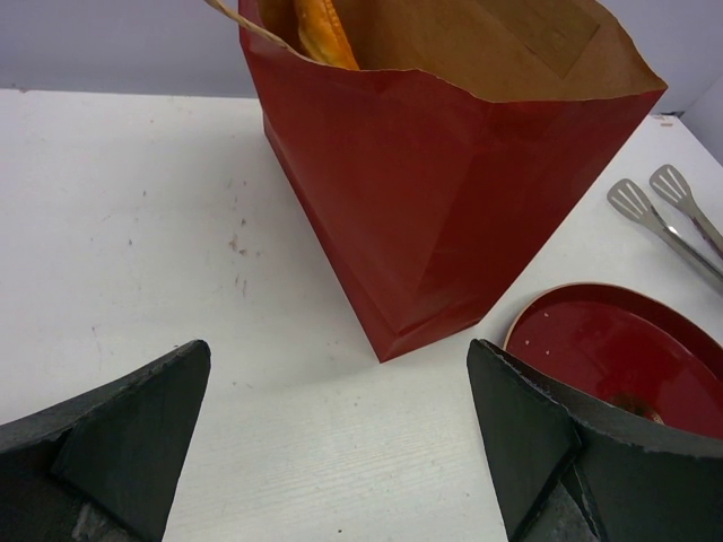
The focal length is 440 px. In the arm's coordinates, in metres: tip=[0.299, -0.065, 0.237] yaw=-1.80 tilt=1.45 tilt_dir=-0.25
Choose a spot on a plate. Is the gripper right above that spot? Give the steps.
Plate: at (616, 344)
Where the gripper would land: (297, 476)
Offset right in the picture ~ 0.326 m
Offset up in the picture ~ 0.141 m
Picture right, in the arm's axes = (cos(yaw), sin(yaw)) = (cos(-1.80), sin(-1.80)) = (-0.227, -0.974)
Picture up, in the arm's axes = (-sin(yaw), cos(yaw)) = (0.974, -0.227)
Move = offset right * picture right + offset up * picture up = 0.326 * (-0.227, -0.974) + 0.141 * (0.974, -0.227) = (0.063, -0.350) m
Target = tip + move = (0.299, -0.065) + (0.063, -0.350) = (0.362, -0.415) m
Distance to move = sqrt(0.063**2 + (-0.350)**2) = 0.356 m
Lined up (within 0.02 m)? 0.356 >= 0.02, so no
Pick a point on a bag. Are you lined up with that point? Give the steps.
Bag: at (435, 163)
Where the gripper would land: (297, 476)
Offset right in the picture ~ 0.047 m
Offset up in the picture ~ 0.117 m
Picture right, in the arm's axes = (cos(yaw), sin(yaw)) = (cos(-1.80), sin(-1.80)) = (-0.227, -0.974)
Picture up, in the arm's axes = (-sin(yaw), cos(yaw)) = (0.974, -0.227)
Move = offset right * picture right + offset up * picture up = 0.047 * (-0.227, -0.974) + 0.117 * (0.974, -0.227) = (0.103, -0.072) m
Target = tip + move = (0.299, -0.065) + (0.103, -0.072) = (0.402, -0.137) m
Distance to move = sqrt(0.103**2 + (-0.072)**2) = 0.126 m
Lined up (within 0.02 m)? 0.126 >= 0.02, so no
